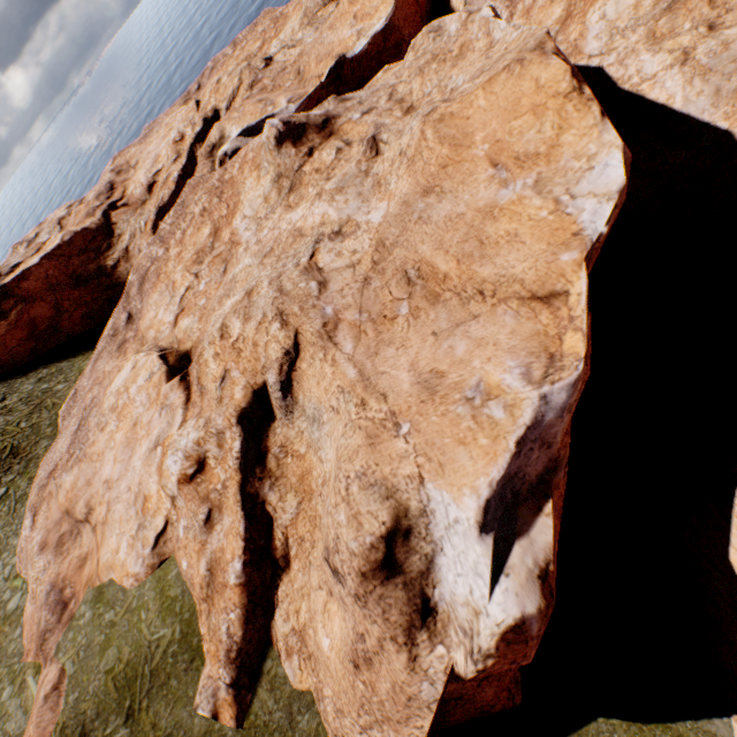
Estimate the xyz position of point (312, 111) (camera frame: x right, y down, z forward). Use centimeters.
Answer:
(-467, -2153, 3083)

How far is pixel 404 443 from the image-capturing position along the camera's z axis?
11.9m

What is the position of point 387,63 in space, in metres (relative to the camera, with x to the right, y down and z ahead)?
(1.83, -29.34, 35.50)

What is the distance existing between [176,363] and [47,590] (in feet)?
43.9

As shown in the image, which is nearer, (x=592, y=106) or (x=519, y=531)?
(x=519, y=531)

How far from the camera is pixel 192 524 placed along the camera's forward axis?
663 inches

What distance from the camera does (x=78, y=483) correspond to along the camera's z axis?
74.0ft

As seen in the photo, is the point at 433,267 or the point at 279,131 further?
the point at 279,131

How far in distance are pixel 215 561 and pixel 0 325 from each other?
3741 cm

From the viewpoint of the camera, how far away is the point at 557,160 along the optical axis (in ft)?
48.0

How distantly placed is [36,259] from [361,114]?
35.9 metres

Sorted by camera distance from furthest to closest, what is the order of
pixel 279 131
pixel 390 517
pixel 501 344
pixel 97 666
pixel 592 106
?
1. pixel 279 131
2. pixel 97 666
3. pixel 592 106
4. pixel 501 344
5. pixel 390 517

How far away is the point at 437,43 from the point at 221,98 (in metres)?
28.8

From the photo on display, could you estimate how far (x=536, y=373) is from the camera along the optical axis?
11680 millimetres

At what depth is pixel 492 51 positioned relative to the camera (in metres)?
20.5

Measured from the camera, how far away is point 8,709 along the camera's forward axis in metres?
16.3

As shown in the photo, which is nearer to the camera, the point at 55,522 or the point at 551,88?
the point at 551,88

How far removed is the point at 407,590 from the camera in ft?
36.1

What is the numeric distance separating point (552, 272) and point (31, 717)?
91.0 ft

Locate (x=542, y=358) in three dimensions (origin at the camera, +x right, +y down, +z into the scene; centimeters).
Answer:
(564, -32, 1192)

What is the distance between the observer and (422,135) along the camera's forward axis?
1819 cm

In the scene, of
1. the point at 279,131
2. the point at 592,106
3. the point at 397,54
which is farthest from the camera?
the point at 397,54

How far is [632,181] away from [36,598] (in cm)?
3956
